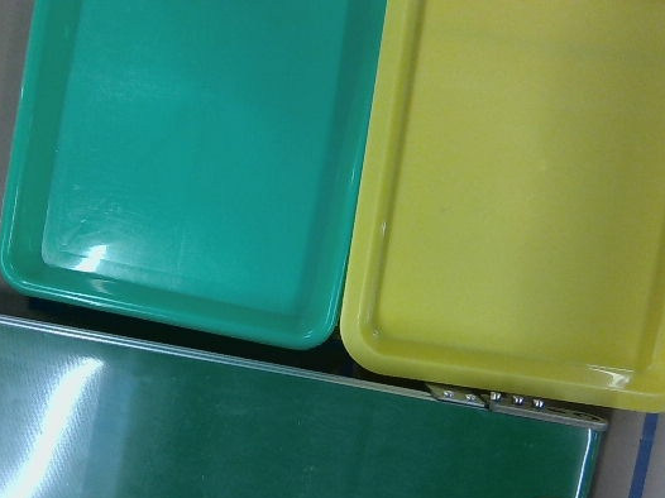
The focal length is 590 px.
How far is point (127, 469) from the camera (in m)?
0.391
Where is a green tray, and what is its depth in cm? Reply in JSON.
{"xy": [189, 144], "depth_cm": 43.5}
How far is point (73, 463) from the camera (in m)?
0.392
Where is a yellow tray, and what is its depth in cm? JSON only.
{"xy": [527, 255], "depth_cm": 43.7}
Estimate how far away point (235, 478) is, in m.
0.389
